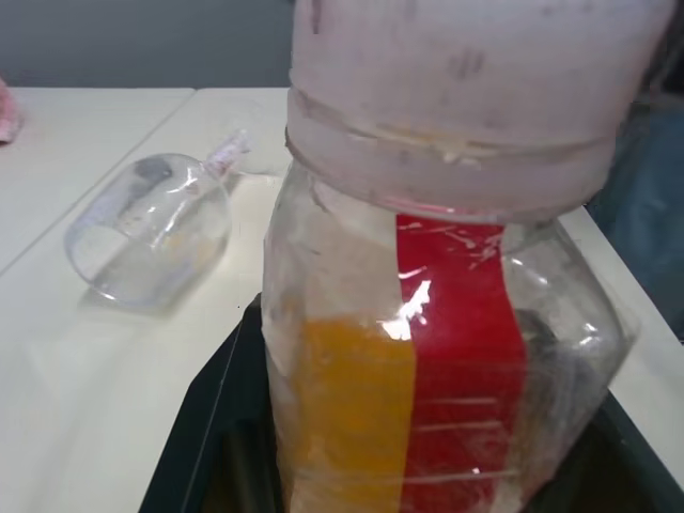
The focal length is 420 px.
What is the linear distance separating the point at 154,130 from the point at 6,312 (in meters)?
0.27

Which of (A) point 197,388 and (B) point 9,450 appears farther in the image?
(B) point 9,450

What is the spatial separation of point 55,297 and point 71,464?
4.69 inches

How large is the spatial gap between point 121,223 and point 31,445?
0.12 meters

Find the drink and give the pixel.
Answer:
[347,418]

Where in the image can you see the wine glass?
(151,229)

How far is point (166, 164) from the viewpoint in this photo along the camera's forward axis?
9.76 inches

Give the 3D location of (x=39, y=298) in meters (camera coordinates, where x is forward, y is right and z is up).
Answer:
(0.256, -0.187, -0.024)

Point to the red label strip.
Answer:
(460, 354)

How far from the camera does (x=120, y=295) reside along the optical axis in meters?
0.25

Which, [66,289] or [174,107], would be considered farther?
[174,107]

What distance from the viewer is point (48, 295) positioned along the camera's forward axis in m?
0.26

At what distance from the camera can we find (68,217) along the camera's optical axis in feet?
1.08

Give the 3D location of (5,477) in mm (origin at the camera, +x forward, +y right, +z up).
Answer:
(173, -140, -90)

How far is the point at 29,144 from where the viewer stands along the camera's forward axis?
0.44 metres

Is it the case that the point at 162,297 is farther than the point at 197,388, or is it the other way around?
the point at 162,297

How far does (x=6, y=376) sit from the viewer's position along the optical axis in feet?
0.70

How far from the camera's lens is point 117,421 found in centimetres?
19.2

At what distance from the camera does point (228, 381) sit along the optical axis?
0.214 ft

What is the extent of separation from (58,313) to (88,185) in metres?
0.17
